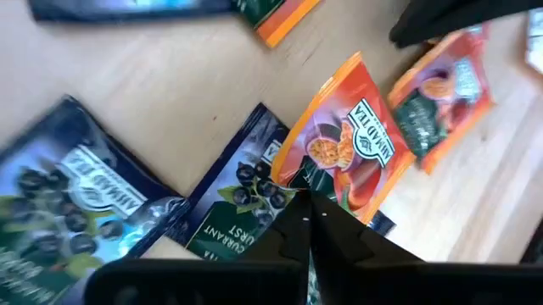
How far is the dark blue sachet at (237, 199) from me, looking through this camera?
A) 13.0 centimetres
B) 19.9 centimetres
A
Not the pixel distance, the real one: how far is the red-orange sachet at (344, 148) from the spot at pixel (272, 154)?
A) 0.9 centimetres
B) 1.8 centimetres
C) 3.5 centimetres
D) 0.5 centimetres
C
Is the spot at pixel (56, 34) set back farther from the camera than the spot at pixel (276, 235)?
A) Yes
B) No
A
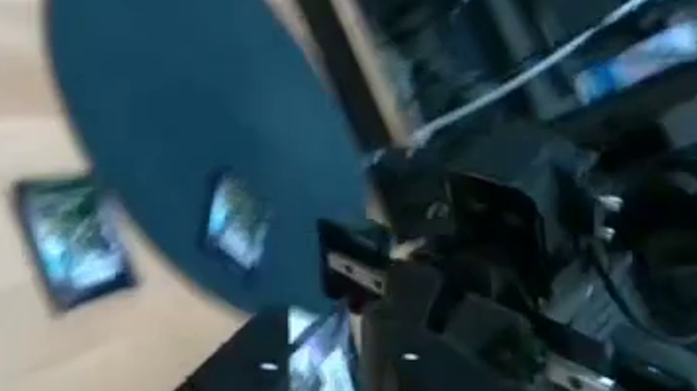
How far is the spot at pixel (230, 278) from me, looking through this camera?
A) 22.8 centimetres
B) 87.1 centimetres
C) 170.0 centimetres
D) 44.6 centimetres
D
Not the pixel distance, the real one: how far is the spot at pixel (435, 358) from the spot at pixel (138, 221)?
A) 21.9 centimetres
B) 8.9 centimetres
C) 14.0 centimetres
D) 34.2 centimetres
D
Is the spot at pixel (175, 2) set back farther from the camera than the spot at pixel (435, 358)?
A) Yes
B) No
A
